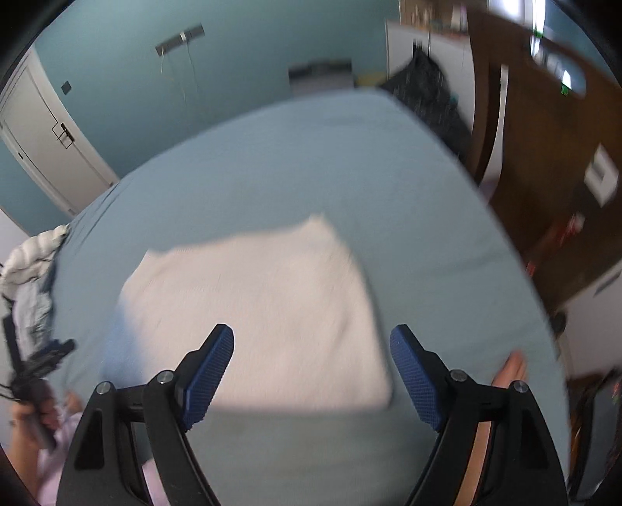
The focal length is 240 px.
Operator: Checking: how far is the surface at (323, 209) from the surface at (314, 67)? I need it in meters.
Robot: approx 1.260 m
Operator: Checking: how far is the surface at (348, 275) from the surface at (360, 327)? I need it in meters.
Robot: approx 0.088 m
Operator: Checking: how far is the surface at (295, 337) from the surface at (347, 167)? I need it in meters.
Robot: approx 0.400 m
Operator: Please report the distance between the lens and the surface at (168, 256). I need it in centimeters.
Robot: Roughly 49.5 cm from the viewpoint.
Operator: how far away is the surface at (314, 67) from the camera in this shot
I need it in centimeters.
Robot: 110.8 cm from the camera.
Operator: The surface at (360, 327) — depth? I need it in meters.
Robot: Roughly 0.363 m.
